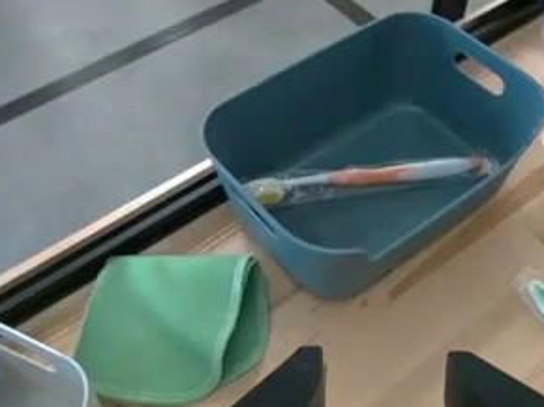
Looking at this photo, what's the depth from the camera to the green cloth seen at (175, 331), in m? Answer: roughly 0.370 m
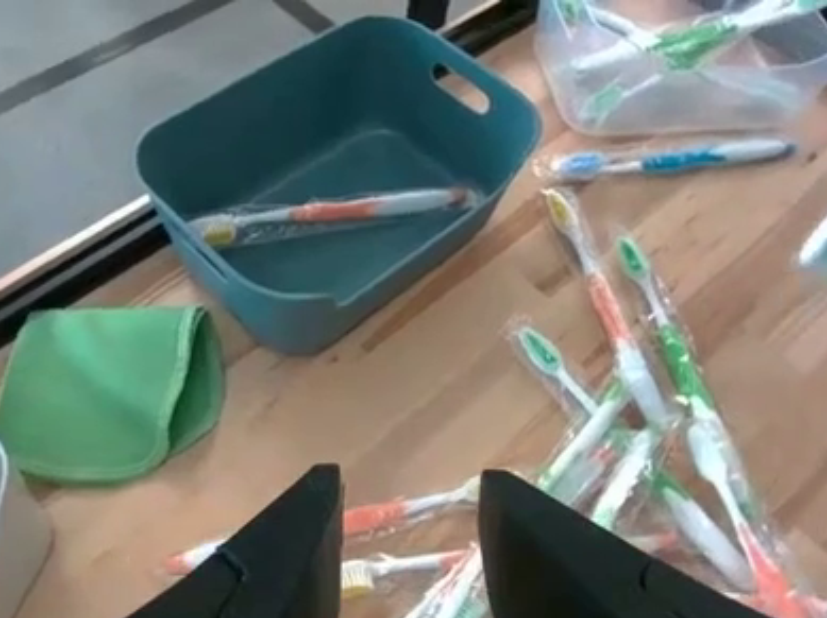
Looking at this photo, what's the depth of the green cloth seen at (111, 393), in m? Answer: roughly 0.359 m
